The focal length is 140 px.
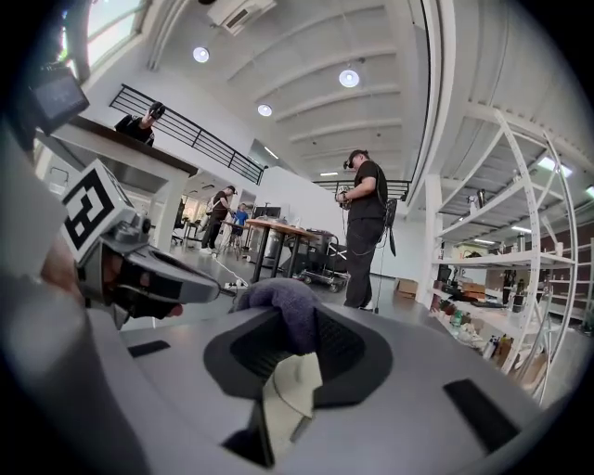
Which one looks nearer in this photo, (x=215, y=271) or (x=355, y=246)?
(x=355, y=246)

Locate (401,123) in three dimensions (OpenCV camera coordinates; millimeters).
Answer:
(3993, -4161, 3798)

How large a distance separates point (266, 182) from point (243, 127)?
262.4cm

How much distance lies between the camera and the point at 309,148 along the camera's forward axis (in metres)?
6.755

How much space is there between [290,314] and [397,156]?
26.225 ft

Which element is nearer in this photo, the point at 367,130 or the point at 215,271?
the point at 215,271

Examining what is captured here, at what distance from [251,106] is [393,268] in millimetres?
8861

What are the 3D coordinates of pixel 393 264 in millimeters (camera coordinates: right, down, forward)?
(3807, 1269, 4797)

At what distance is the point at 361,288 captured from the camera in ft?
3.806

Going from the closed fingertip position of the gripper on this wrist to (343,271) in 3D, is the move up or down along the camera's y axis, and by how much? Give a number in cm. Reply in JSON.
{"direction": "down", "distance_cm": 73.4}

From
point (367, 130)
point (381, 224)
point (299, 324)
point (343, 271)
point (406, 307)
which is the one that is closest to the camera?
point (299, 324)

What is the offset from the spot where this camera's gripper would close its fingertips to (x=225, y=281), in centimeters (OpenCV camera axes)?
(-78.8, 49.8, 132.5)

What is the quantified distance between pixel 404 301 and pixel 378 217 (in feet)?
5.807

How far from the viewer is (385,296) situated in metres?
2.032

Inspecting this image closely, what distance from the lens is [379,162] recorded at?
6186mm

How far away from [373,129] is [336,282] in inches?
243.20

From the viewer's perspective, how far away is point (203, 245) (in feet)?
9.195

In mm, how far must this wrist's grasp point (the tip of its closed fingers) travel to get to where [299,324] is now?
23

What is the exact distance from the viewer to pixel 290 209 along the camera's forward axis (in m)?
4.661

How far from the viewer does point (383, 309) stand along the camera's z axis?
1.421 m

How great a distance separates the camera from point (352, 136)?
17.388 feet

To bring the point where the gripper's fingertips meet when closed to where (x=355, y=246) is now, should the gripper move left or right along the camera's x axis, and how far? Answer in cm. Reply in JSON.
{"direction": "right", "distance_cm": 53.1}

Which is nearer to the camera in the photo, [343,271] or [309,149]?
[343,271]

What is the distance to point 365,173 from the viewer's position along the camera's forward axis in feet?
3.778

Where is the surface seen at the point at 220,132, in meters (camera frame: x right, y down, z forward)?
(-2.857, -3.758, 4.205)

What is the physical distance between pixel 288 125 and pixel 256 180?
298.9 cm

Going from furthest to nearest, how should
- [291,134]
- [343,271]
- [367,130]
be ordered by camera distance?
1. [291,134]
2. [367,130]
3. [343,271]
